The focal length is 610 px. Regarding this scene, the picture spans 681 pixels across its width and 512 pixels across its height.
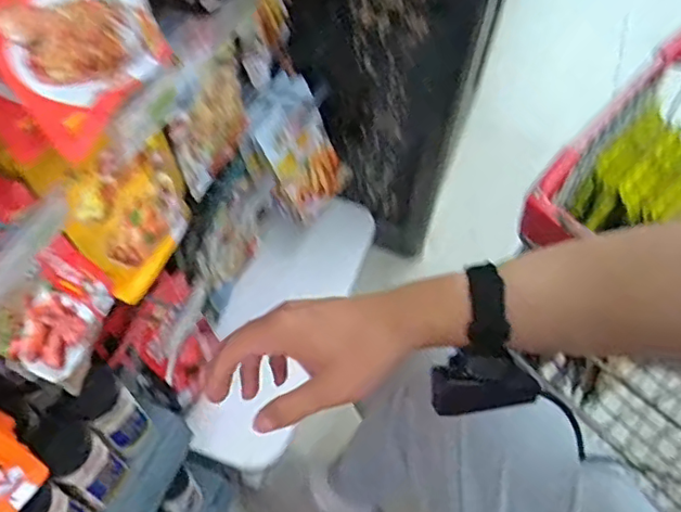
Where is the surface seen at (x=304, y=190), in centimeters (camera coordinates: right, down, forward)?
(-6.3, -11.4, 106.3)

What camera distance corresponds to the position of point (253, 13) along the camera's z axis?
820 mm

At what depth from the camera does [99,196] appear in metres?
0.605

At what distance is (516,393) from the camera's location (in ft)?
1.347

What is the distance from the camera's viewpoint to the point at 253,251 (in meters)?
1.091

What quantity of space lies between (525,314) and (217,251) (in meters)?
0.640

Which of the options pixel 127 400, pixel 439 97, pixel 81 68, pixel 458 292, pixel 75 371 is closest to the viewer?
pixel 458 292

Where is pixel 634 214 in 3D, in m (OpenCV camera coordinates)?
(0.318, -0.045, 0.661)

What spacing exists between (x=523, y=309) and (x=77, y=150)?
1.212 feet

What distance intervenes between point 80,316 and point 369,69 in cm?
63.2

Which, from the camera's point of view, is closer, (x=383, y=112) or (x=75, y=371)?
(x=75, y=371)

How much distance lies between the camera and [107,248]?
634 mm

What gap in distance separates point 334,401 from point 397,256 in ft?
3.006

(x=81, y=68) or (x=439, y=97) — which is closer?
(x=81, y=68)

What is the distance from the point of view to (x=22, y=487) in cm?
51.2

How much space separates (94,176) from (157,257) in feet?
0.463

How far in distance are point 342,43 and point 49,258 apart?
60.7 centimetres

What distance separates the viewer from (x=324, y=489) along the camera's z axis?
978 millimetres

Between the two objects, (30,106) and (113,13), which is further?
(113,13)

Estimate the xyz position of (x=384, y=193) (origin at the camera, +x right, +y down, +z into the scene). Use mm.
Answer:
(87, -124, 1219)

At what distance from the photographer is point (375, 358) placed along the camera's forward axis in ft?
1.337

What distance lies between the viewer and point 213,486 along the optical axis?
0.909m

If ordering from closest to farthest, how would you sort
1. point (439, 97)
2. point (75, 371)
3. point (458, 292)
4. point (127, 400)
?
point (458, 292)
point (75, 371)
point (127, 400)
point (439, 97)
